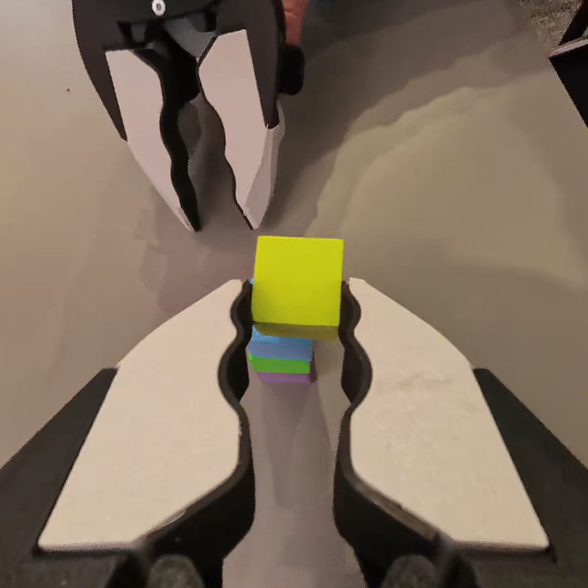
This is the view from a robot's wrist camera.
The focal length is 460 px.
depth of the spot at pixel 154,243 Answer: 268 mm
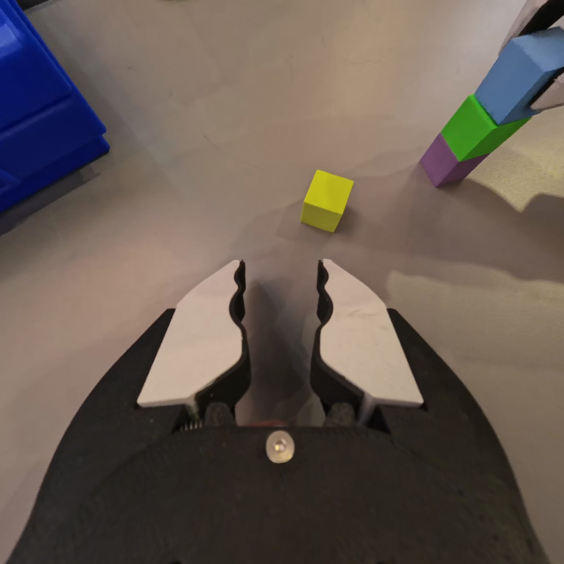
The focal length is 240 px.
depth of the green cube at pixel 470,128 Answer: 139 mm
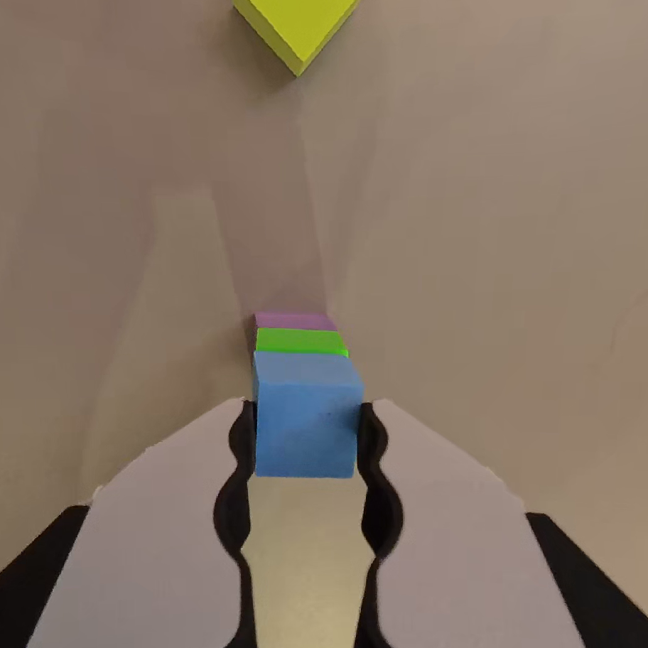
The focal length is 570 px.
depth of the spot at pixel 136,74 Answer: 188 mm
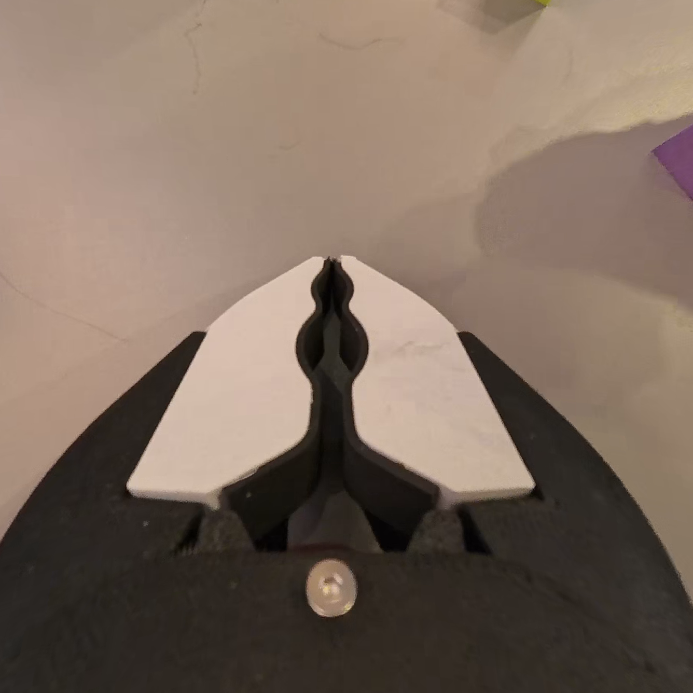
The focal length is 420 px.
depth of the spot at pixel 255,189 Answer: 142 mm
